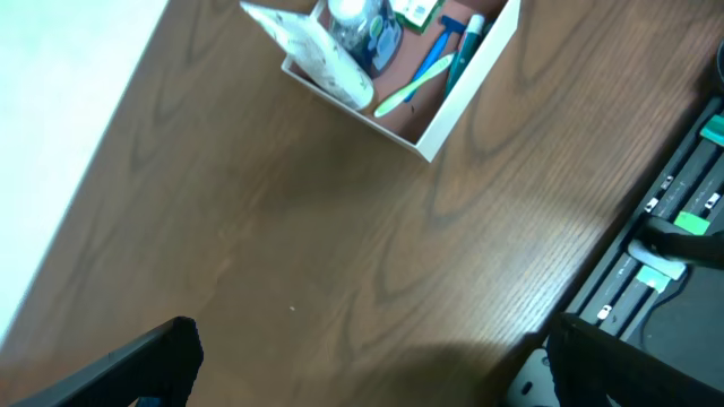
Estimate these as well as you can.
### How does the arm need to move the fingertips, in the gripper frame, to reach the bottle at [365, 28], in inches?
0.0 inches to the right / 2.7 inches up / 14.1 inches forward

